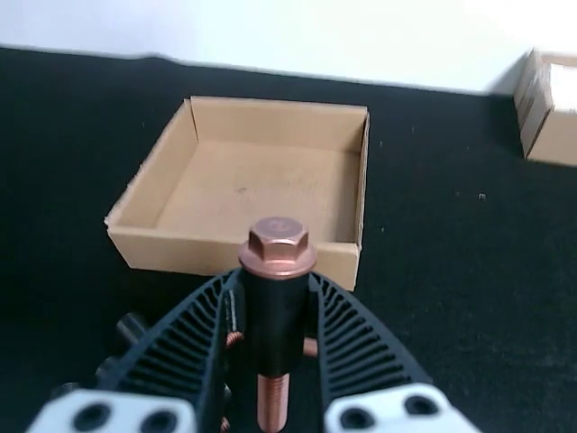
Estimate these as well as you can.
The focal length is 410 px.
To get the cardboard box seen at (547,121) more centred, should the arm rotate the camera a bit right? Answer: Yes
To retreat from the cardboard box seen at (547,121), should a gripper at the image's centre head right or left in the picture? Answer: Left
